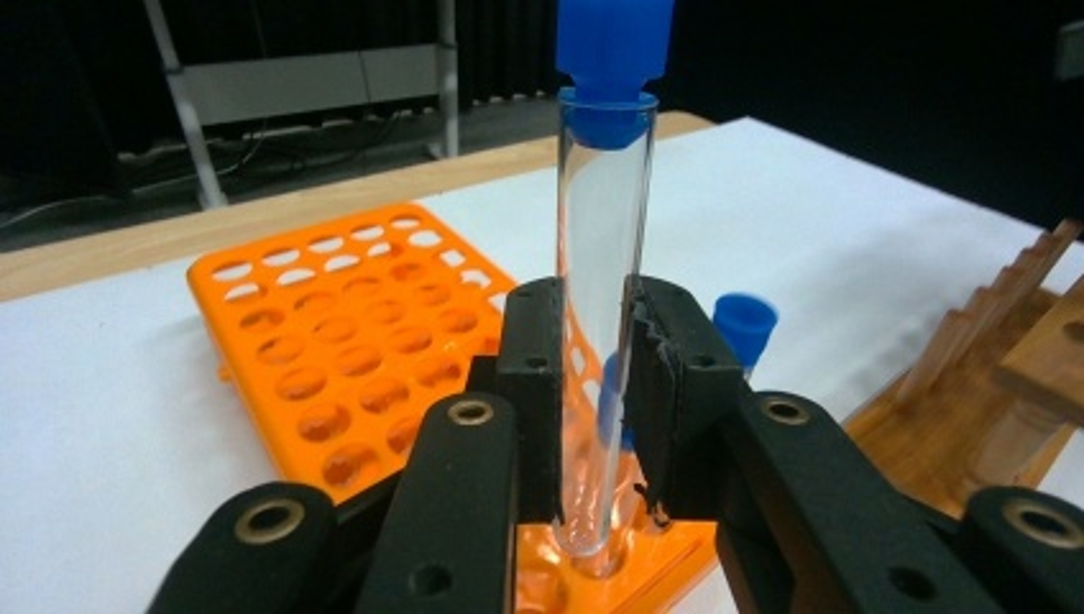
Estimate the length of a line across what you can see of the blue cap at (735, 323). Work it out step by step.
True span ≈ 1.5 cm
Edge pixels: (713, 313), (766, 339)
Span in the image = √((766 - 713)² + (339 - 313)²) = 59 px
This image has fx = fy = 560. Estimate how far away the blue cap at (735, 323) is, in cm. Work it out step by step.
Distance from the camera = focal length × true span / span in the image = 560 × 1.5 / 59 = 14.2 cm
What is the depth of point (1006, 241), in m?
0.446
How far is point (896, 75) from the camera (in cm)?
91.2
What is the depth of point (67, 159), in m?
1.378
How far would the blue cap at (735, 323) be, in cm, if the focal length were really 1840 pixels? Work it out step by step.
Distance from the camera = focal length × true span / span in the image = 1840 × 1.5 / 59 = 46.8 cm
